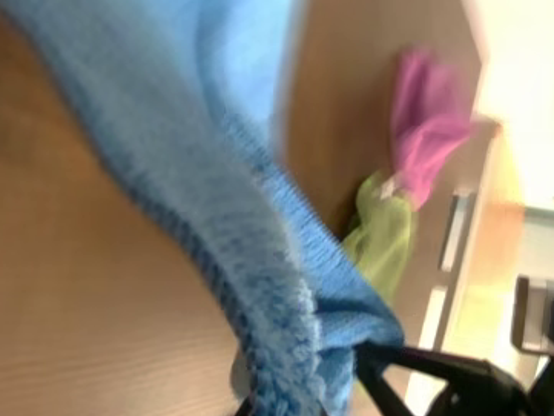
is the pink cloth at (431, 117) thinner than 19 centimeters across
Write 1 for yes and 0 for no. 1
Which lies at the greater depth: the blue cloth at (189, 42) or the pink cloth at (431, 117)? the pink cloth
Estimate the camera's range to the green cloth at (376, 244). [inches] 20.0 inches
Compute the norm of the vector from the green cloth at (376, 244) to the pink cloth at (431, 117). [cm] 15.3 centimeters
